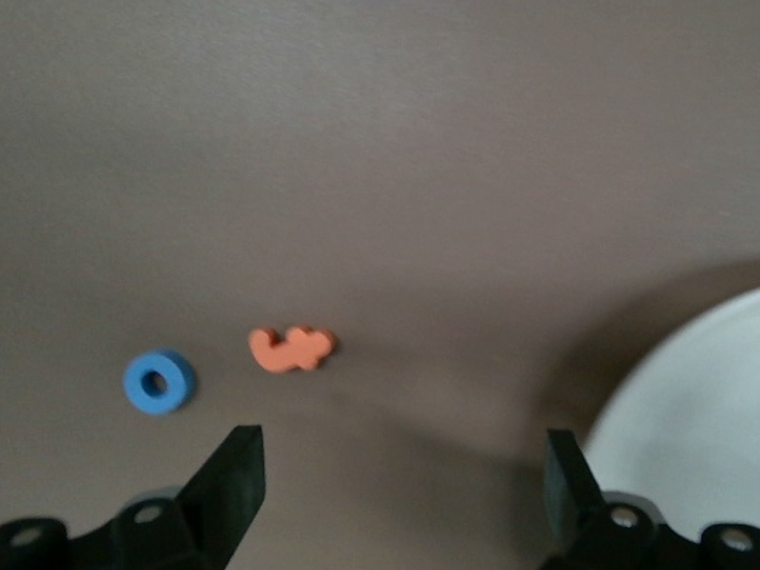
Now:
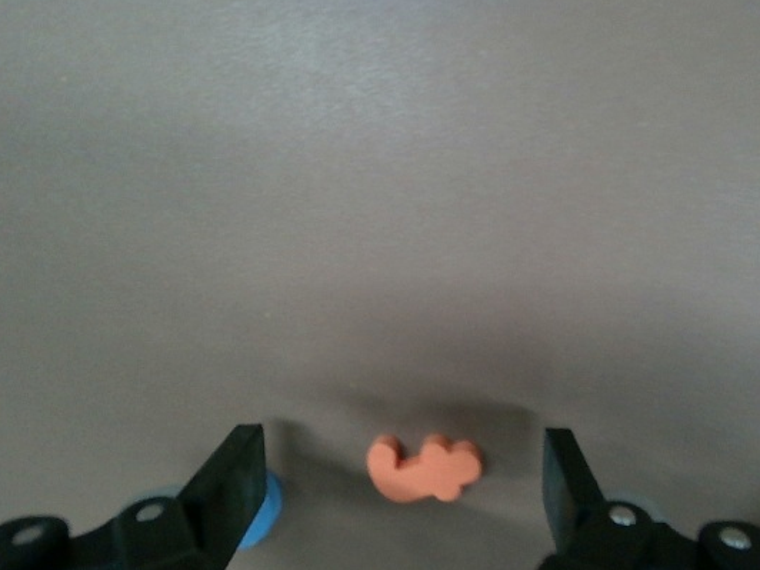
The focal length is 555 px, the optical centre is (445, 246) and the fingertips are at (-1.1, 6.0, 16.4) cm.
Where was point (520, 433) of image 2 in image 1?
[363, 321]
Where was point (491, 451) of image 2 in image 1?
[342, 336]
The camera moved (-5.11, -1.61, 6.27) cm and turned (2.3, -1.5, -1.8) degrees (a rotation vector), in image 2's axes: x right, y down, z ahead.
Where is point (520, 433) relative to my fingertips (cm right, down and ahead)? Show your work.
In image 1: (363, 321)
Lens distortion: small
Without the rotation = (363, 321) rotated by (-2.3, 1.5, 1.8) degrees = (375, 341)
Parallax in x = 375 - 520 = -145 px
Pixels from centre = 375 - 445 = -70 px
Depth = (focal length * move right - pixels from centre * move ahead) / parallax = (555 * (-5.11) - (-70) * 6.27) / (-145) = (-2836.05 - (-438.9)) / (-145) = -2397.15 / (-145) = 16.5 cm
Right of the camera = (x - centre x) * depth / focal length = (520 - 445) * 16.5 / 555 = 2.2 cm
Down from the camera = (y - centre y) * depth / focal length = (433 - 246) * 16.5 / 555 = 5.6 cm
From the fingertips = (right, down, depth) - fingertips = (2.2, 5.6, 16.5) - (-1.1, 6.0, 16.4) = (3.3, -0.4, 0.1) cm
Is that point where the fingertips would close? maybe
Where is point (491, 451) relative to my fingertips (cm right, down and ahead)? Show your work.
In image 1: (342, 336)
Lens distortion: small
Without the rotation = (342, 336) rotated by (-2.3, 1.5, 1.8) degrees = (353, 355)
Parallax in x = 353 - 491 = -138 px
Pixels from centre = 353 - 445 = -92 px
Depth = (focal length * move right - pixels from centre * move ahead) / parallax = (555 * (-5.11) - (-92) * 6.27) / (-138) = (-2836.05 - (-576.84)) / (-138) = -2259.21 / (-138) = 16.4 cm
Right of the camera = (x - centre x) * depth / focal length = (491 - 445) * 16.4 / 555 = 1.4 cm
Down from the camera = (y - centre y) * depth / focal length = (451 - 246) * 16.4 / 555 = 6.1 cm
From the fingertips = (right, down, depth) - fingertips = (1.4, 6.1, 16.4) - (-1.1, 6.0, 16.4) = (2.5, 0.1, 0.0) cm
Is that point where the fingertips would close? maybe
